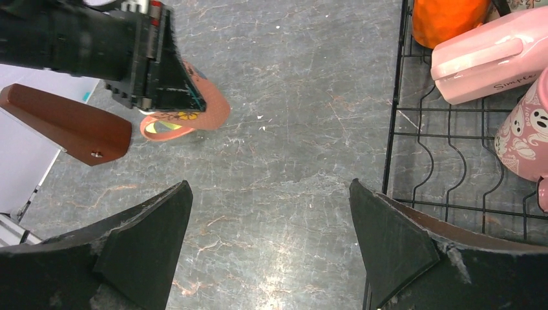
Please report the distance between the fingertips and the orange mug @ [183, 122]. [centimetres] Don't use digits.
twenty-four centimetres
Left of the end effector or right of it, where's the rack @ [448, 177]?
right
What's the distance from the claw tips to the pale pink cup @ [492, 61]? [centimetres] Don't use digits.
twenty-nine centimetres
